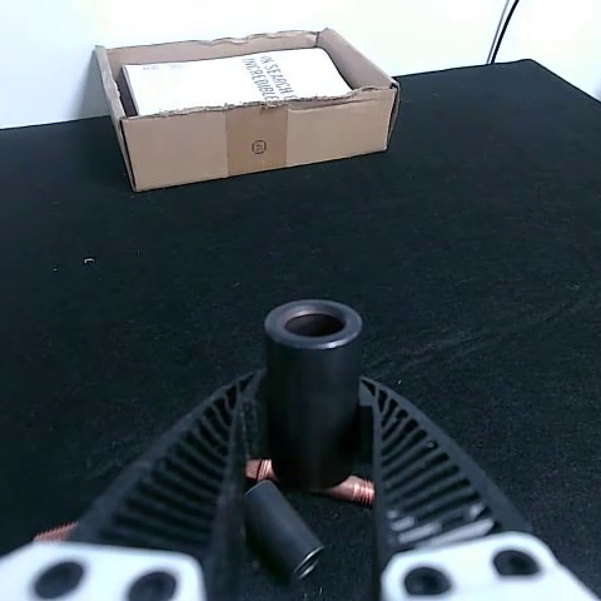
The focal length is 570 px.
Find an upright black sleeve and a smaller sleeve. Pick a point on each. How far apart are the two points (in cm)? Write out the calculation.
Upright black sleeve: pixel (313, 376), depth ≈ 11.1 cm
Smaller sleeve: pixel (283, 532), depth ≈ 21.3 cm
Offset across the image ≈ 7.4 cm
Depth offset = 21.3 − 11.1 = 10.2 cm
Distance = √(offset across the image² + depth offset²) = √(7.4² + 10.2²) = 12.6 cm
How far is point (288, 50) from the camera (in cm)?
42.0
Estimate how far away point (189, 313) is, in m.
0.30
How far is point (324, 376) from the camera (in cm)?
11.2
